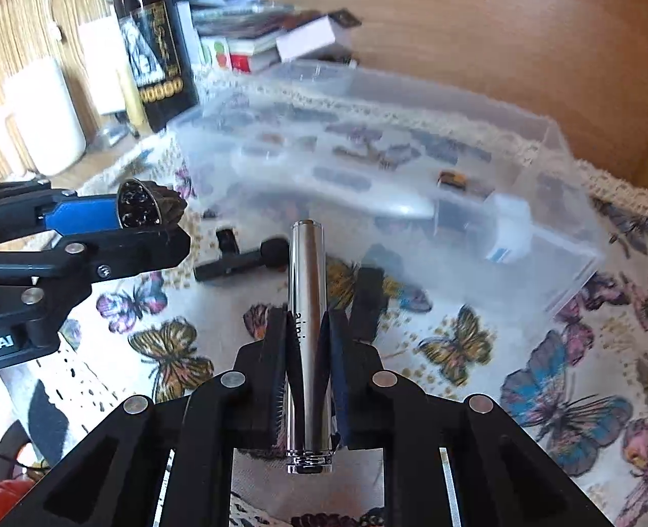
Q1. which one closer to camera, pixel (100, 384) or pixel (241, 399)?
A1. pixel (241, 399)

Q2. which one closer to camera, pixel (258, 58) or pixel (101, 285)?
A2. pixel (101, 285)

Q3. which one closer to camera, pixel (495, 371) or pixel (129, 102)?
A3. pixel (495, 371)

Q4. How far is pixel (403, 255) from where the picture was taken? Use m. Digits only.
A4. 0.175

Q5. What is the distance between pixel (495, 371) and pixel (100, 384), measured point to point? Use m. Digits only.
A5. 0.216

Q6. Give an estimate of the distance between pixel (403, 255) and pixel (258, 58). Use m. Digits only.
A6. 0.291

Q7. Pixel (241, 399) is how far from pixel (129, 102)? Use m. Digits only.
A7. 0.432

